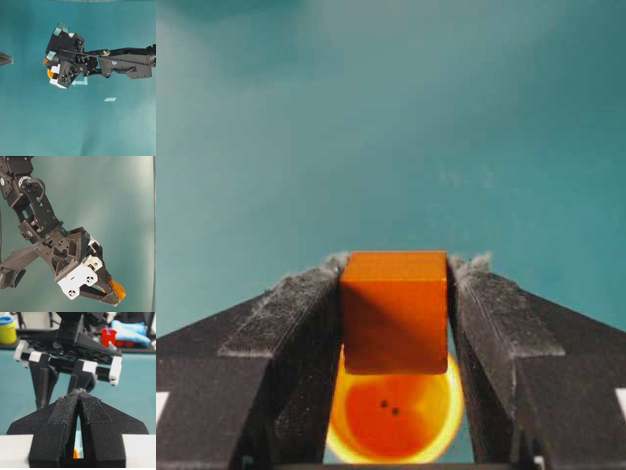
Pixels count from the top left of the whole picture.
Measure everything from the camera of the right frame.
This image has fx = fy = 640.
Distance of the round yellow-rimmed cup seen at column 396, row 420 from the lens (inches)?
I'd estimate 11.3 in.
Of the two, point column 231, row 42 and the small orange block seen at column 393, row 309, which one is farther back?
Point column 231, row 42 is further away.
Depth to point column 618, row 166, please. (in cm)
34.0 cm.
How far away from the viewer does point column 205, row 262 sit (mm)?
It's roughly 327 mm from the lens.
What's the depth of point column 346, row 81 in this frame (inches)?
That's 14.2 in.
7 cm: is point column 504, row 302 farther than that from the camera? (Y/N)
Y
